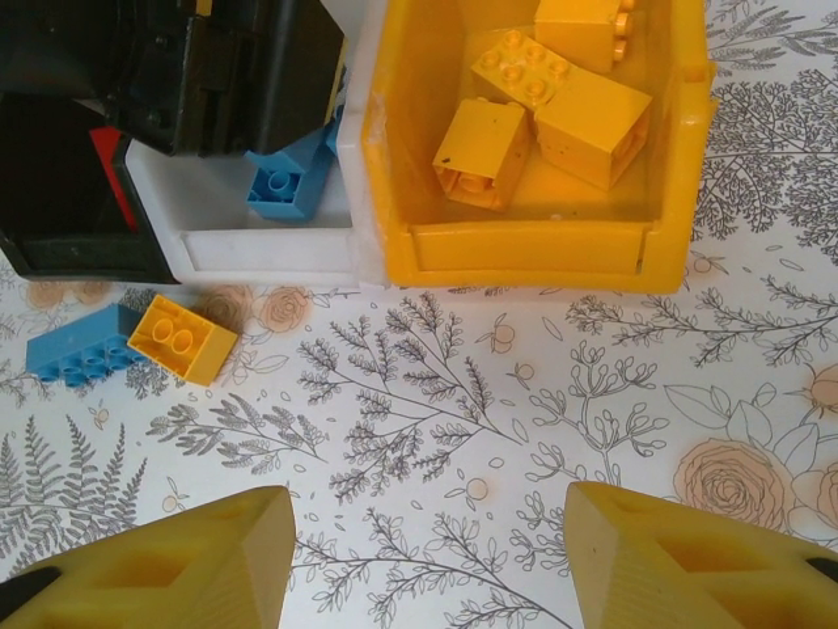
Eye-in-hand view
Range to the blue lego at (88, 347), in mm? 270
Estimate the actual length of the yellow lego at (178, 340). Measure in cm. 5.1
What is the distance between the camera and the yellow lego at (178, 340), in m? 0.267
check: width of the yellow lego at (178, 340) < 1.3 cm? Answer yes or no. No
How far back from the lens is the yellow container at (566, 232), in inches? 7.7
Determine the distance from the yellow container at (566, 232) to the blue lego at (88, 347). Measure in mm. 250
